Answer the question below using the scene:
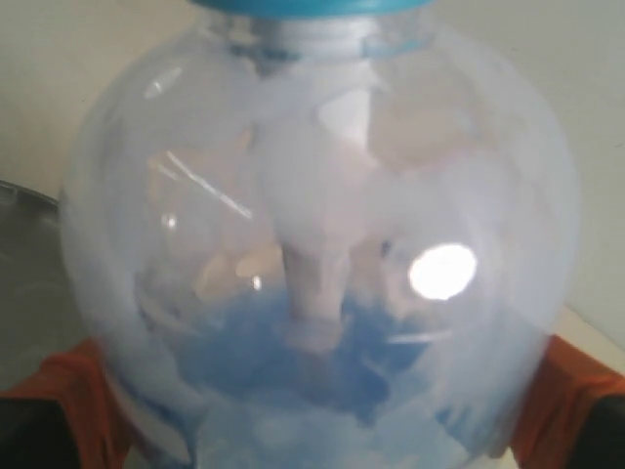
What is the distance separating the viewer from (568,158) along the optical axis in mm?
377

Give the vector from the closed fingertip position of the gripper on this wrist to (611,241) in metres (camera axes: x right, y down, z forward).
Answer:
(0.229, -0.013, 0.253)

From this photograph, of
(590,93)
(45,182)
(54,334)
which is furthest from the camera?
(590,93)

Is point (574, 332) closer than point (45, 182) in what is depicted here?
No

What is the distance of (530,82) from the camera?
38.3 centimetres

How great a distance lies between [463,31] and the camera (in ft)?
1.336

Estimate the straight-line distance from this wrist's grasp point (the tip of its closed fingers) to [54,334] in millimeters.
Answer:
164

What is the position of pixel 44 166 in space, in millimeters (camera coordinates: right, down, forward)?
(-175, -32, 319)

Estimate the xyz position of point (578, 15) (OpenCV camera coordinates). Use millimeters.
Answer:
(192, -144, 349)

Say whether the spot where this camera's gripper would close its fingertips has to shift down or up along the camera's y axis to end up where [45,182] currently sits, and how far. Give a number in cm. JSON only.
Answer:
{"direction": "up", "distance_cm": 5.5}

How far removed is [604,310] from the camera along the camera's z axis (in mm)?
390

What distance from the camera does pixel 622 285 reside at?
1.233ft

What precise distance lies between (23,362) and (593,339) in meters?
0.399

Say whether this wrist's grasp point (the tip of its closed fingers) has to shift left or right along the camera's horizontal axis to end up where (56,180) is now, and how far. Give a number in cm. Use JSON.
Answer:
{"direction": "left", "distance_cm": 16.7}

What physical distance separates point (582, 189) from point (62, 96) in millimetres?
409

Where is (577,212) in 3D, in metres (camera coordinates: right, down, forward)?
(0.209, -0.002, 0.381)

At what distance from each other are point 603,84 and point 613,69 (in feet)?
0.038

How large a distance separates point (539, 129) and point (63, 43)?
1.313 feet

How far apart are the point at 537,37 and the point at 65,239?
358 millimetres

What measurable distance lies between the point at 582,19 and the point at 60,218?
0.374 meters

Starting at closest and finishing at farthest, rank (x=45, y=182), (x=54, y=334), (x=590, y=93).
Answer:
1. (x=54, y=334)
2. (x=45, y=182)
3. (x=590, y=93)

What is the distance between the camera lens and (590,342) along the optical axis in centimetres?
39.1

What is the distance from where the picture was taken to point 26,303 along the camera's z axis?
0.769 ft

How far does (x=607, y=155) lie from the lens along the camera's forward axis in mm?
360

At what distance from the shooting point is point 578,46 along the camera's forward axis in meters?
0.354

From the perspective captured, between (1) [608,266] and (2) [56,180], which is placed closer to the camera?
(2) [56,180]
